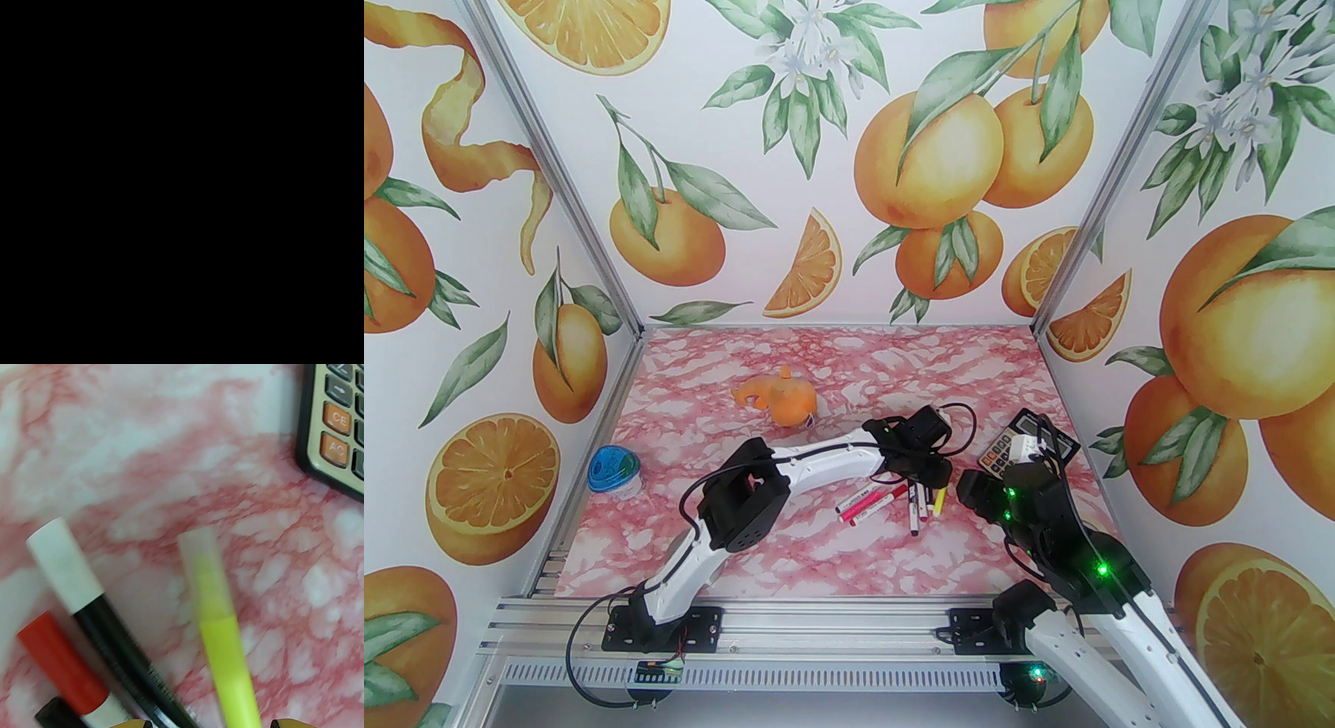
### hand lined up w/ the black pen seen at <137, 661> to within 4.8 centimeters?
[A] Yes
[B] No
[A] Yes

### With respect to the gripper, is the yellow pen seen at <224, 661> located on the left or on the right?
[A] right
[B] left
[A] right

